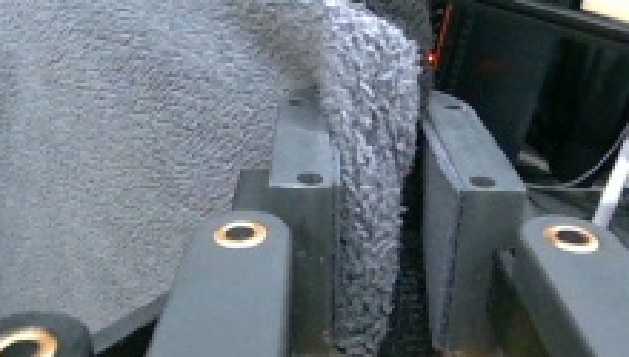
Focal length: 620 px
Input: Which is the more faraway one, the surface at (444, 278) or the towel at pixel (87, 132)? Answer in JSON.
Output: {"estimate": "towel at pixel (87, 132)"}
Input: Which is the more faraway one, the surface at (578, 49) or the surface at (121, 341)? Answer in JSON.
Output: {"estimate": "surface at (578, 49)"}
Input: Which is the more faraway one, the surface at (84, 207) or the surface at (341, 189)? Answer in JSON.
Output: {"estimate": "surface at (84, 207)"}
Input: Which is the more faraway one, the surface at (616, 89) or the surface at (178, 127)? Answer in JSON.
Output: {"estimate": "surface at (616, 89)"}
Input: How much distance lies between the surface at (616, 89) and the towel at pixel (87, 132), point to point in centimetres? Answer in JSON.
Output: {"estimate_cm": 194.4}
Input: Please compute the straight-line distance between the surface at (121, 341) and the surface at (84, 207). I need it in centimetres. Answer in JSON.
Output: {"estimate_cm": 8.4}
